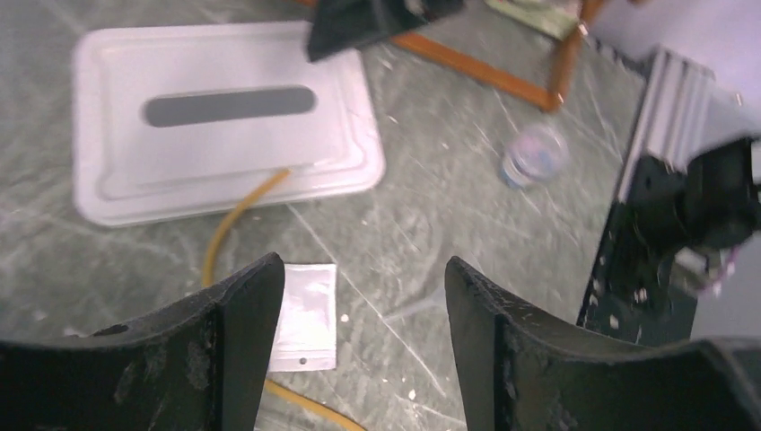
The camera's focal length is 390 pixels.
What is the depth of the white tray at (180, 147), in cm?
38.0
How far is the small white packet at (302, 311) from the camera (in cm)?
35.3
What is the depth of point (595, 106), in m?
0.508
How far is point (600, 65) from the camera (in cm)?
53.3
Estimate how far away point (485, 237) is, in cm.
42.1
